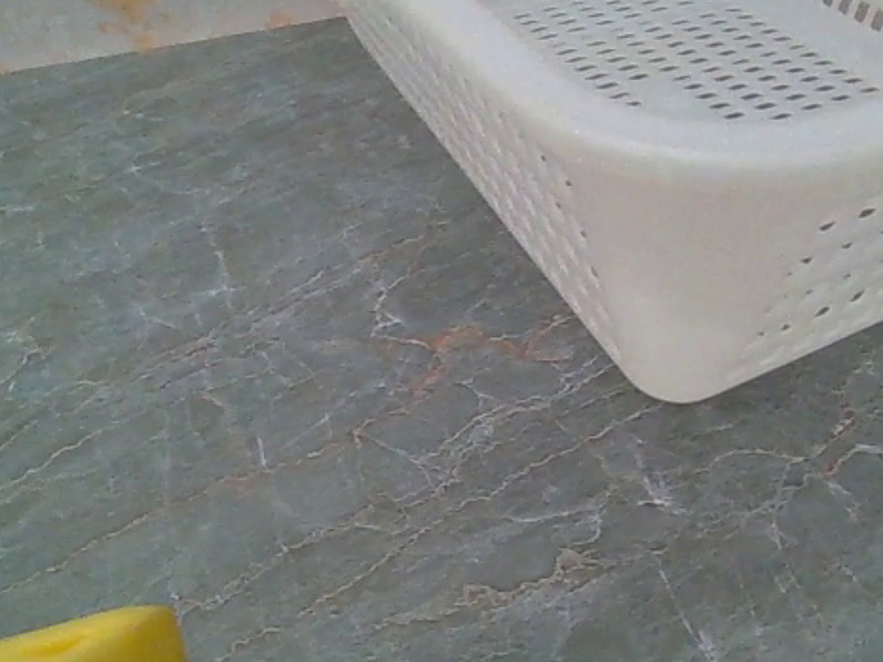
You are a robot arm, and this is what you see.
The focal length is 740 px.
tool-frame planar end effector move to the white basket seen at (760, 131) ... Right: 2.8 cm; up: 5.7 cm
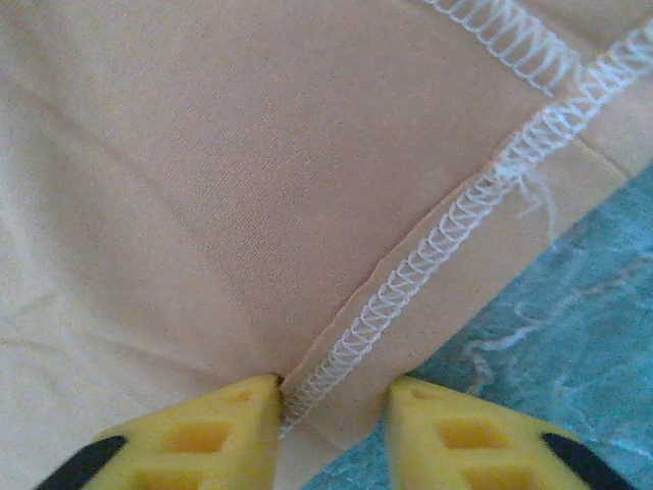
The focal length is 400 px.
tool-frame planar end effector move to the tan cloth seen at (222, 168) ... Left: 2.1 cm; up: 5.1 cm
